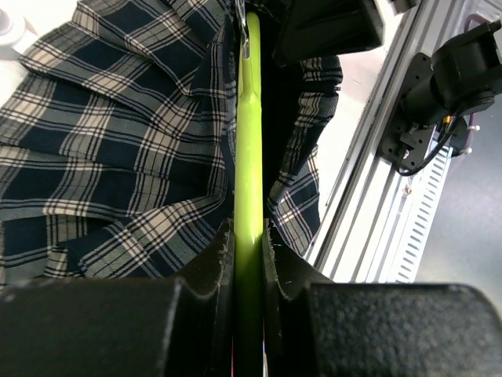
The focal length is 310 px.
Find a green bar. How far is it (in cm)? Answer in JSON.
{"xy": [248, 215], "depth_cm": 12.7}
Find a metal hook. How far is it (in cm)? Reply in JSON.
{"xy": [245, 39], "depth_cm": 15.9}
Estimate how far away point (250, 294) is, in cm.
11.2
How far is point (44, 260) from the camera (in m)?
0.32
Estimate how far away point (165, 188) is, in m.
0.35
